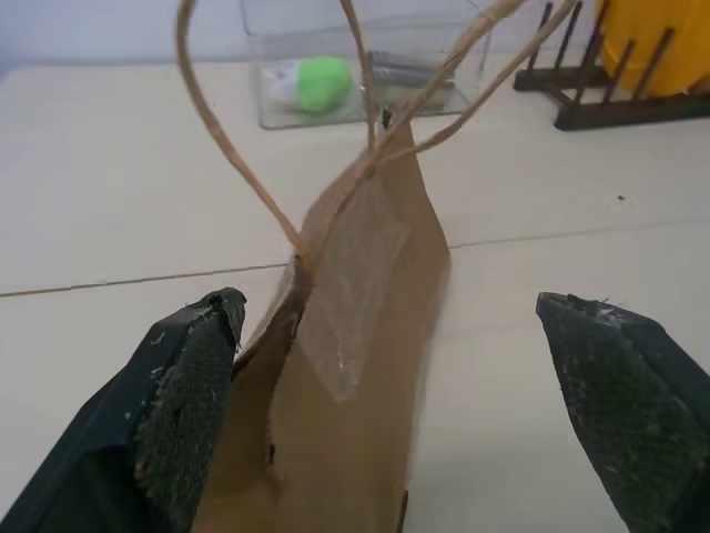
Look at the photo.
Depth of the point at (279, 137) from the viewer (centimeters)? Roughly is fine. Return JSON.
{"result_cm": 43}
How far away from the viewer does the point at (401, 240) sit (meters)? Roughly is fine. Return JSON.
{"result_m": 0.23}
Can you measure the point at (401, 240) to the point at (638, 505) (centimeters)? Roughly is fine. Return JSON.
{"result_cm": 17}
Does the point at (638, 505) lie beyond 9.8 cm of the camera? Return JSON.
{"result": false}
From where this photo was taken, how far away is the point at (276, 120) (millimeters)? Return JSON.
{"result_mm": 447}
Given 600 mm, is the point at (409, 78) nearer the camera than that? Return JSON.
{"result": true}
